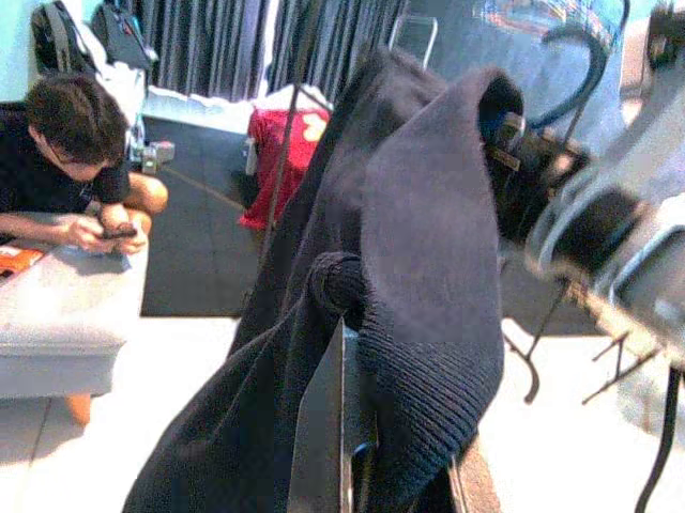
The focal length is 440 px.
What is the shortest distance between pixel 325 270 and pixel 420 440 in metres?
0.049

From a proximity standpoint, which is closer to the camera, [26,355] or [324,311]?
[324,311]

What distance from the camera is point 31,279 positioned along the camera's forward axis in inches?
35.32

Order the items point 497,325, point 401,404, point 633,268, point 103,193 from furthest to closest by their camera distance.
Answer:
1. point 103,193
2. point 633,268
3. point 497,325
4. point 401,404

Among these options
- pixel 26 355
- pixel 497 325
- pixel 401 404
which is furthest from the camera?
pixel 26 355

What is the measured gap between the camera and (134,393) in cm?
110.6

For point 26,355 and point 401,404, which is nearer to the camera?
point 401,404

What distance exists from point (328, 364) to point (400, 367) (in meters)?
0.013

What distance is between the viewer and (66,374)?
875 millimetres

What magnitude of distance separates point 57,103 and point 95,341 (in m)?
0.512

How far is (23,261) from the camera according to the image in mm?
923

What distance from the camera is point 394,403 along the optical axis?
0.220 ft

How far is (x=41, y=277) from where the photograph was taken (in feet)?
2.991

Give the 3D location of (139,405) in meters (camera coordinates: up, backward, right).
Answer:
(-0.379, -1.086, -0.524)

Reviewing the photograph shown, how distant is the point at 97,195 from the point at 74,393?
504 mm

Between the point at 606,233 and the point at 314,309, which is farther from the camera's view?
the point at 606,233

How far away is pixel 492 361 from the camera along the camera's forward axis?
8.3cm

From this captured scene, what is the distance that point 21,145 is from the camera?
3.132ft

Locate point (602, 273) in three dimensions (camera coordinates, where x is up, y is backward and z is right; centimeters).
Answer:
(-0.9, -22.1, 13.0)

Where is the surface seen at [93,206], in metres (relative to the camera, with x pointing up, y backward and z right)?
(0.133, -1.168, -0.689)

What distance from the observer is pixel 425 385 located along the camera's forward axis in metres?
0.068

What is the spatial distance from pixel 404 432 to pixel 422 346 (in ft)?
0.048

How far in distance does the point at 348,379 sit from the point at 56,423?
46.53 inches
